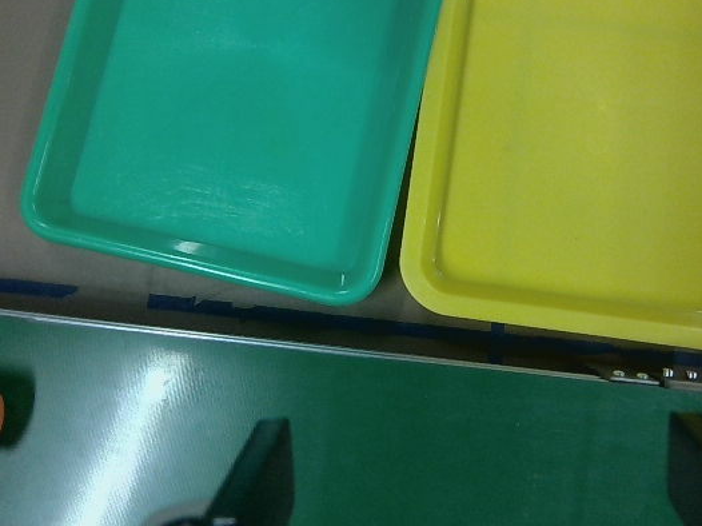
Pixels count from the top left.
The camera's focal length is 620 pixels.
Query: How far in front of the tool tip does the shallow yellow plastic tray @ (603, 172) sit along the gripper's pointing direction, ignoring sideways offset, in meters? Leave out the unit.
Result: 0.298
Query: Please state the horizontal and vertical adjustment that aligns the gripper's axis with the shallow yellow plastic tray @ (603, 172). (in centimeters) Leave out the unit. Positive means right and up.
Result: [+11.3, +4.9]
